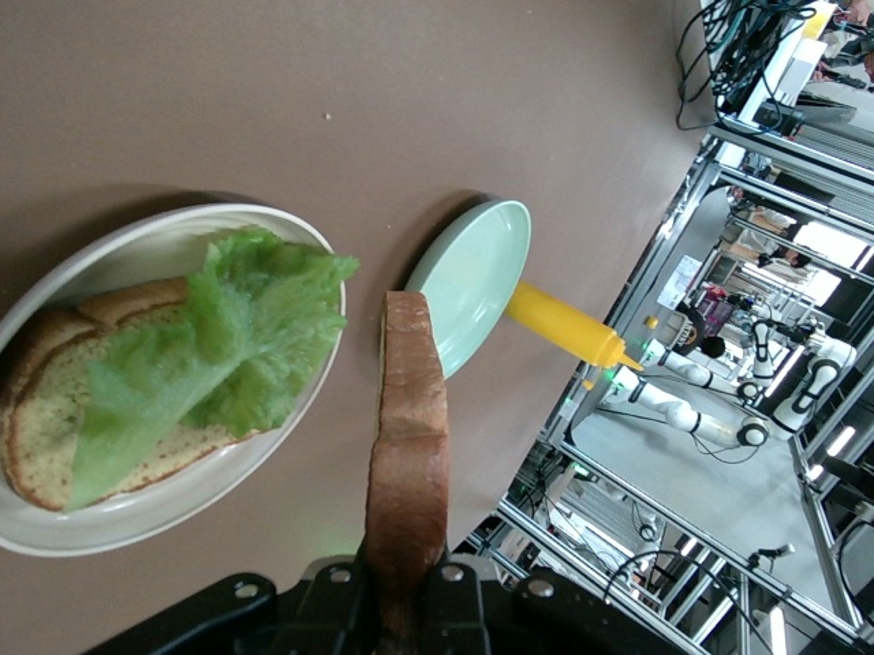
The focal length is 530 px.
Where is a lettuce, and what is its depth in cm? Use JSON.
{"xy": [260, 326], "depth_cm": 26.5}
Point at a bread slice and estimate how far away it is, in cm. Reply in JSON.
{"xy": [407, 490], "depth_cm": 12.0}
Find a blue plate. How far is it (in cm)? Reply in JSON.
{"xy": [469, 273], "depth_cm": 52.0}
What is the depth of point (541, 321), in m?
0.606
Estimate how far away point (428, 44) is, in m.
0.313
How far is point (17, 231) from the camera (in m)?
0.191
